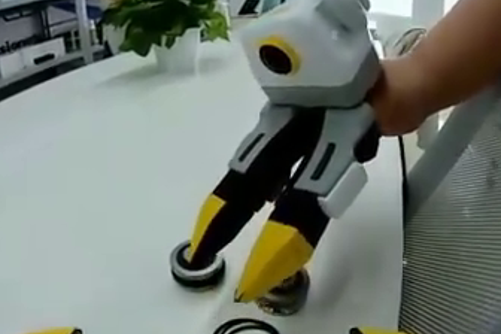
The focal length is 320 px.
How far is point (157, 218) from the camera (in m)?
0.313
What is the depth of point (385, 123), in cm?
20.1
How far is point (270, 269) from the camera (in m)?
0.160
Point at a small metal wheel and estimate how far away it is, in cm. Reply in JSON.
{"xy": [197, 279], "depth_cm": 22.9}
